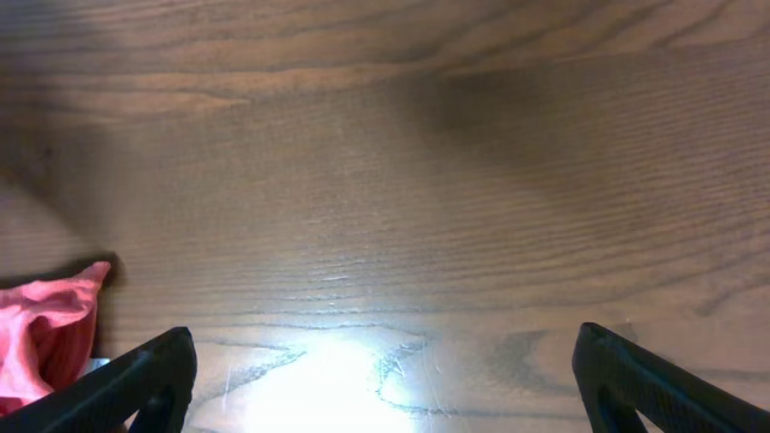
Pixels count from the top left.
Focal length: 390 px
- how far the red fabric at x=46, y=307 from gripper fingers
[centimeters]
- That's about 28.6 cm.
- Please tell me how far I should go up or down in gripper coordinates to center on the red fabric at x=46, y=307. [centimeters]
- The gripper should go 9.6 cm down.
